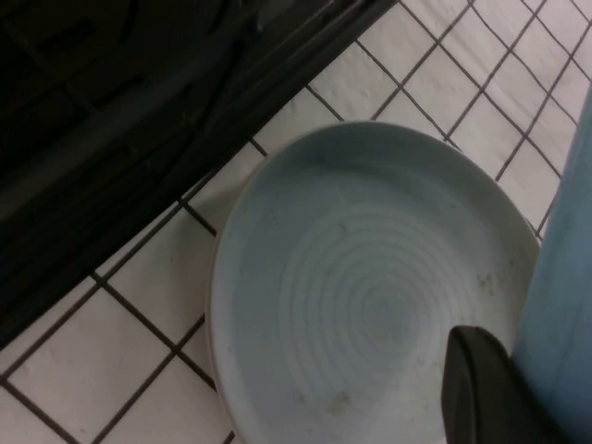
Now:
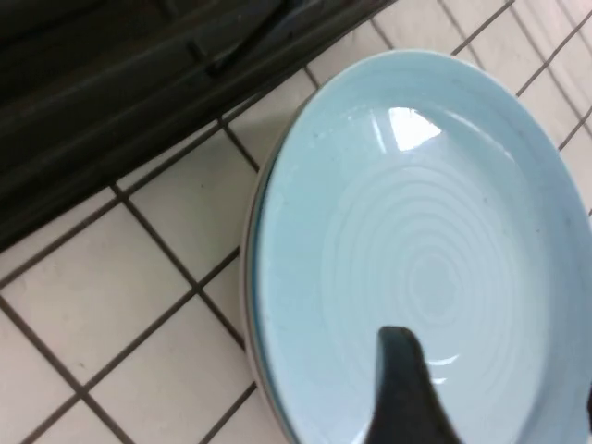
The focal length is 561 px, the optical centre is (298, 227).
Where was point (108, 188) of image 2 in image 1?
[88, 277]
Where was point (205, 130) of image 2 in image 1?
[168, 212]
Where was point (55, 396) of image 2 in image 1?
out of view
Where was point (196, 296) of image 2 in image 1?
[176, 357]
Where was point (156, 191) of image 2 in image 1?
[130, 271]
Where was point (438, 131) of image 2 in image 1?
[374, 182]
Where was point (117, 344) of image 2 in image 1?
[111, 409]
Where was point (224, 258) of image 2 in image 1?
[197, 319]
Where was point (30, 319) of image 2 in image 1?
[36, 399]
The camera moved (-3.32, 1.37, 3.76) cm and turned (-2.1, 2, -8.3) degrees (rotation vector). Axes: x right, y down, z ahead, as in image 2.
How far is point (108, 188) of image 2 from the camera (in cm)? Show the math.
Match in image 1: (88, 277)
Lens distortion: small
Without the rotation = (88, 277) rotated by (2.1, -2, 8.3) degrees = (62, 224)
Disparity in x = 62 - 108 = -46 px
Pixels from centre = 62 - 298 = -236 px
Depth = (focal length * move right - pixels from centre * move ahead) / disparity = (561 * (-3.32) - (-236) * 3.76) / (-46) = (-1862.52 - (-887.36)) / (-46) = -975.16 / (-46) = 21.2 cm
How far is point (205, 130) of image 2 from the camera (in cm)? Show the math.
Match in image 1: (168, 212)
Lens distortion: small
Without the rotation = (168, 212) rotated by (2.1, -2, 8.3) degrees = (152, 171)
Disparity in x = 152 - 205 = -53 px
Pixels from centre = 152 - 298 = -146 px
Depth = (focal length * move right - pixels from centre * move ahead) / disparity = (561 * (-3.32) - (-146) * 3.76) / (-53) = (-1862.52 - (-548.96)) / (-53) = -1313.56 / (-53) = 24.8 cm
